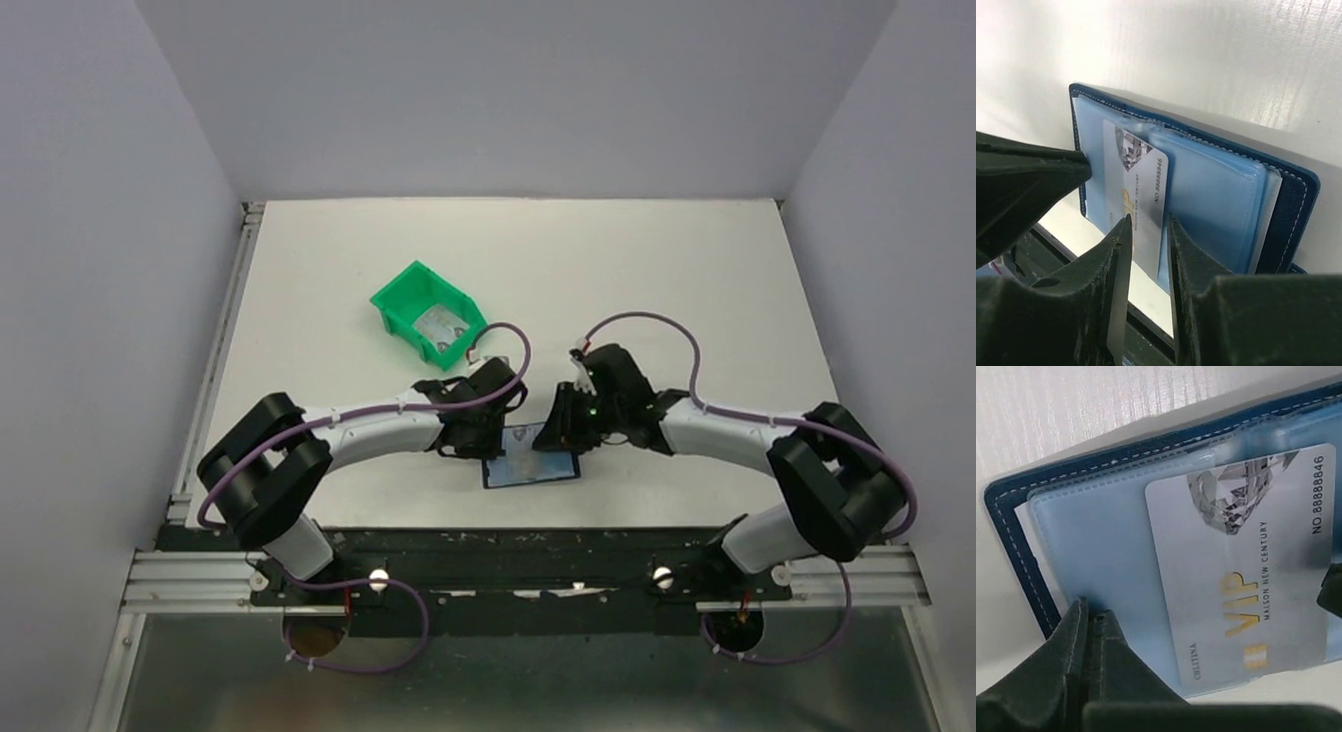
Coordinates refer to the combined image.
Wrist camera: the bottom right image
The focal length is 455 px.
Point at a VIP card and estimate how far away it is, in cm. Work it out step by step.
Position in the image: (1241, 575)
Edge pixels: (1163, 587), (1328, 556)
Apparent size = sqrt((1328 - 1163)**2 + (587 - 556)**2) = 168 px
True size ~ 5.4 cm
Depth = focal length * true size / apparent size = 455 * 5.4 / 168 = 14.6 cm
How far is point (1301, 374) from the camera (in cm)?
13.4
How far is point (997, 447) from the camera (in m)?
0.124
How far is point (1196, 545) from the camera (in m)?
0.137
